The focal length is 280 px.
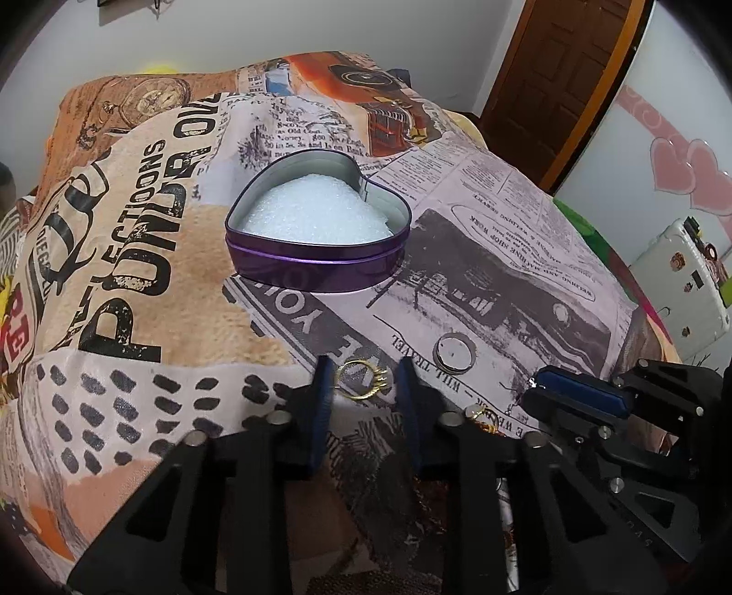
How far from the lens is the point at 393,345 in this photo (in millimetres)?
136

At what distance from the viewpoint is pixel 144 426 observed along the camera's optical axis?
74 millimetres

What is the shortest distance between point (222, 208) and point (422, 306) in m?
0.14

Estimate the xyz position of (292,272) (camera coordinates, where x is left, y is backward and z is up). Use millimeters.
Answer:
(38, -138, 11)

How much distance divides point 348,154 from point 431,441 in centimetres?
23.4

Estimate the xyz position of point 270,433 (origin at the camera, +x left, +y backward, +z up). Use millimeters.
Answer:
(28, -71, -40)

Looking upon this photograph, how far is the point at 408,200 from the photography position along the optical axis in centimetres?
20.7

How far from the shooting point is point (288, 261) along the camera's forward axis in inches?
5.19

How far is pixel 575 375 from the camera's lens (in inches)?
4.45

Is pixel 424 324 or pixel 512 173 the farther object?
pixel 512 173

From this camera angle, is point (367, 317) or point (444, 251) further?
point (444, 251)

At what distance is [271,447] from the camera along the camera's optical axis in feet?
0.21

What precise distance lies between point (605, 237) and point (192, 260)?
1305 millimetres

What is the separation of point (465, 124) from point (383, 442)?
0.52 m

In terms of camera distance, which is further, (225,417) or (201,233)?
(201,233)

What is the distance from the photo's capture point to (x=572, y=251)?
21.2cm

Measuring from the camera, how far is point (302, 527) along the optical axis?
0.213 ft

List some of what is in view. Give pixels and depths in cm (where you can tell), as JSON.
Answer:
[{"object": "silver band ring", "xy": [454, 354]}, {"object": "wooden door", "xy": [563, 78]}, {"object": "gold ring", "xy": [362, 380]}, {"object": "purple heart-shaped tin", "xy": [316, 266], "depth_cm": 13.5}]
